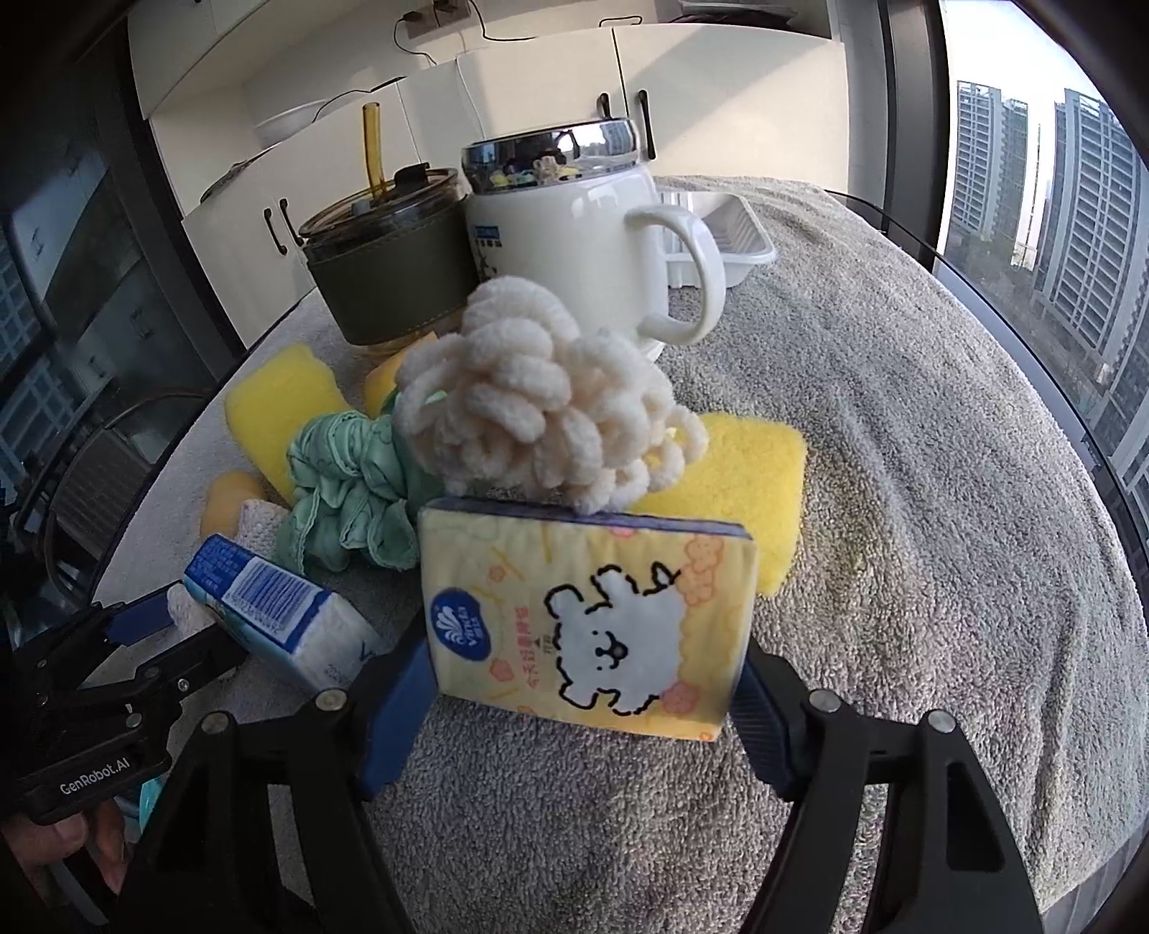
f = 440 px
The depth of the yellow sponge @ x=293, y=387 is 0.154 m.
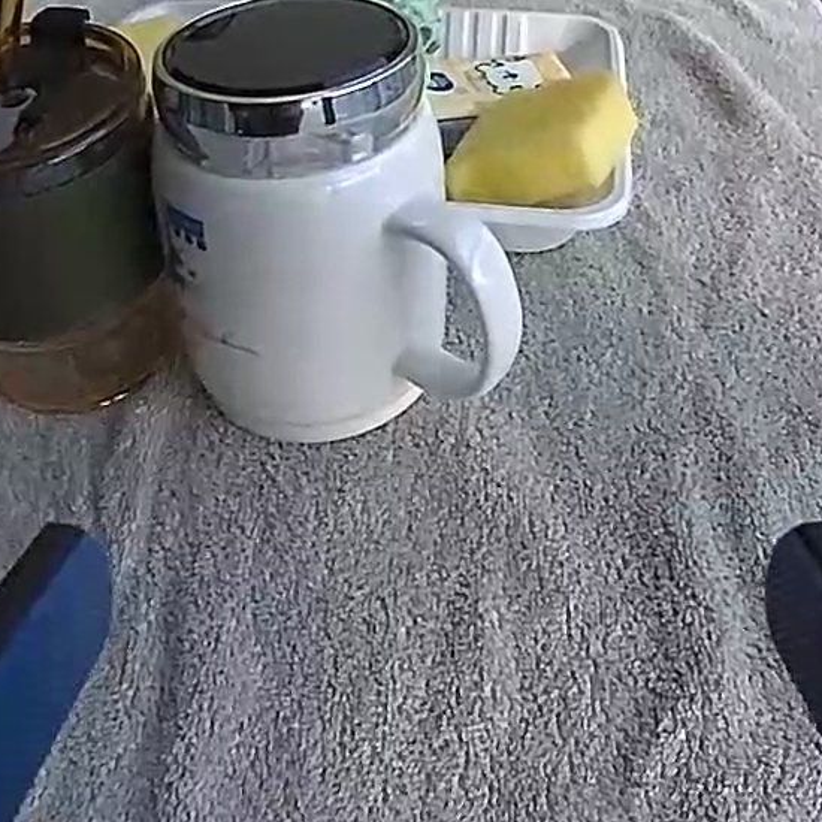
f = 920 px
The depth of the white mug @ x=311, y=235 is 0.237 m.
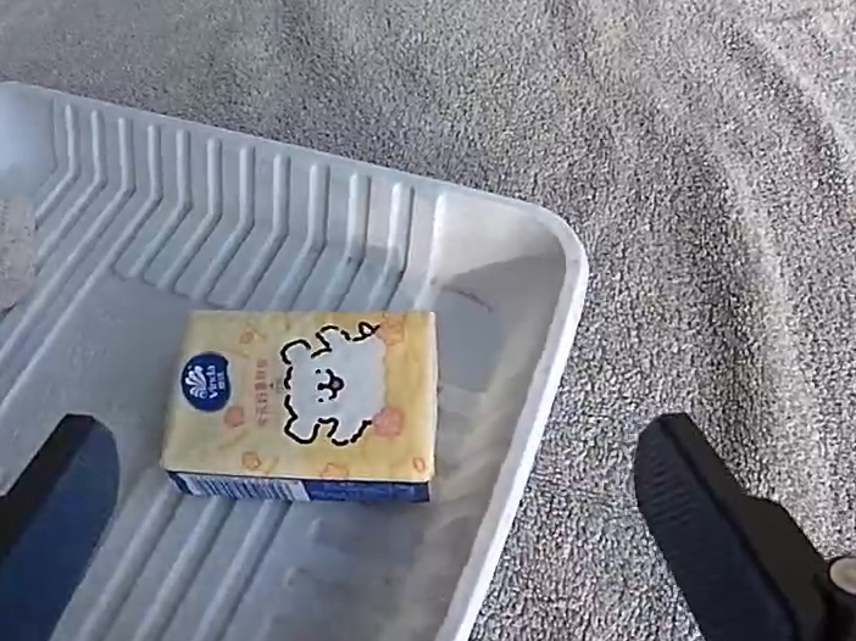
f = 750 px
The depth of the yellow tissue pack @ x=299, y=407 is 0.196 m.
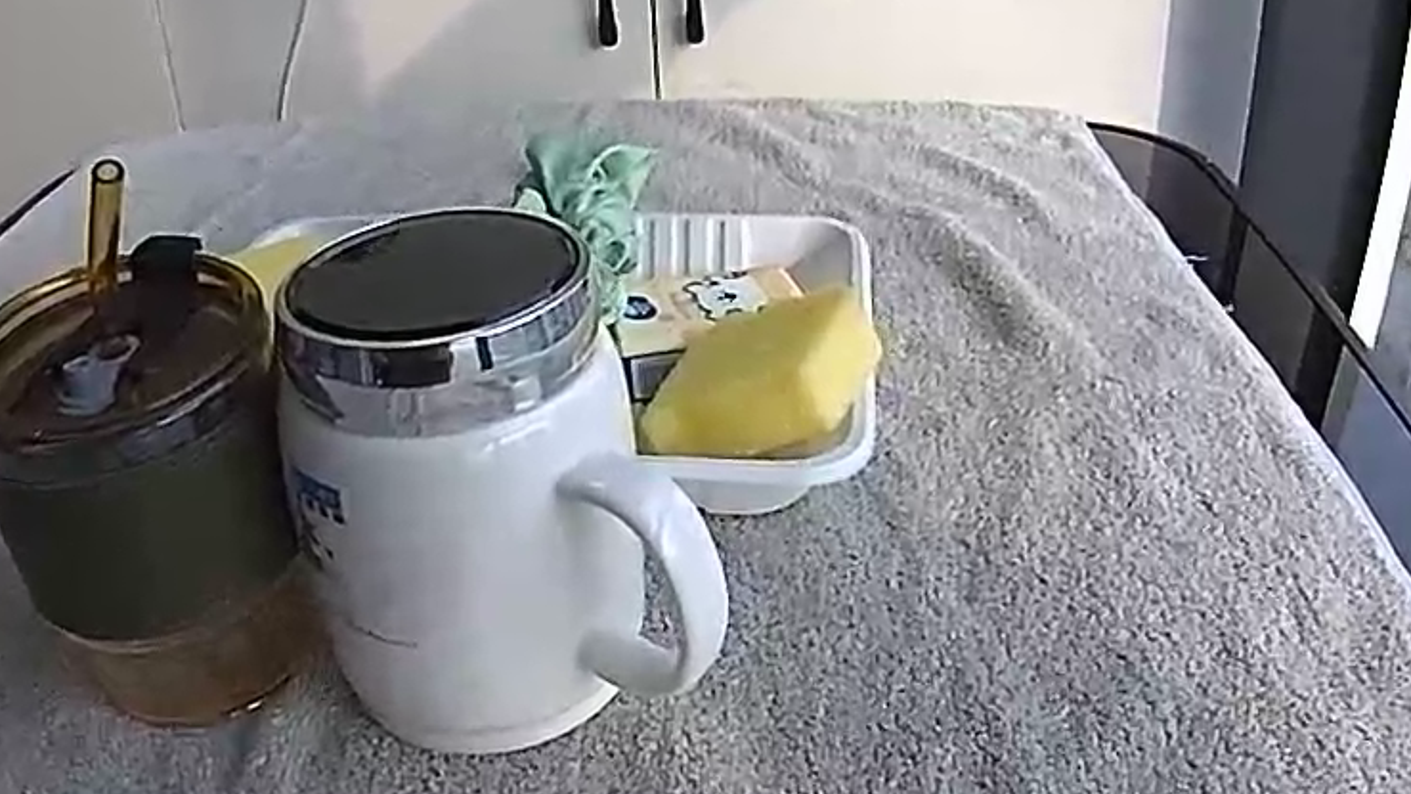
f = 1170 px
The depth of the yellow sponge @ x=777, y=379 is 0.359 m.
